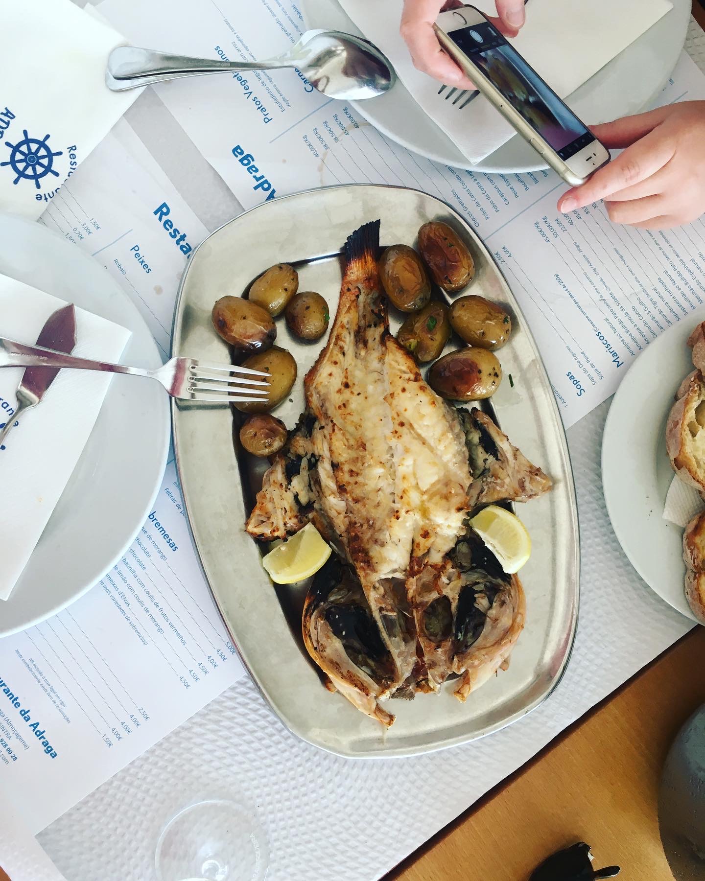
<question>Give me the width of the lemon wedge at column 297, row 557, please.
1: 28 millimetres 2: 47 millimetres</question>
<answer>1</answer>
<question>How wide does the hand have to open to take the roasted baby potato at column 446, row 255?
1: 18 millimetres 2: 31 millimetres</question>
<answer>2</answer>
<question>Could you estimate how far the roasted baby potato at column 446, row 255 is from the camera?
1: 607 millimetres 2: 321 millimetres</question>
<answer>1</answer>
